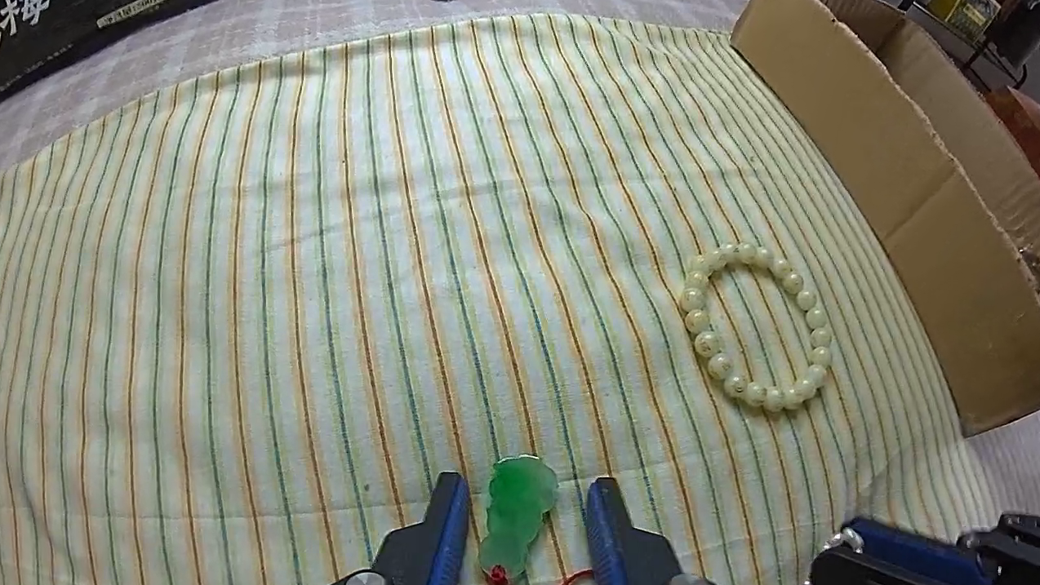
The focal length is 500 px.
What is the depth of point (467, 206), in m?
0.153
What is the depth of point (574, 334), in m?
0.141
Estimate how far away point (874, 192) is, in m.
0.180
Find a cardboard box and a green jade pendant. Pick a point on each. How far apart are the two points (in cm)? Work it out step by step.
Cardboard box: pixel (913, 115), depth ≈ 14.1 cm
Green jade pendant: pixel (523, 487), depth ≈ 12.1 cm
Difference across the image ≈ 20.8 cm
Depth difference = 14.1 - 12.1 = 2.0 cm
Total distance = sqrt(difference across the image^2 + depth difference^2) = sqrt(20.8^2 + 2.0^2) = 20.9 cm
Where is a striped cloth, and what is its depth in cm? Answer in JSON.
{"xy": [197, 351], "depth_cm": 12.1}
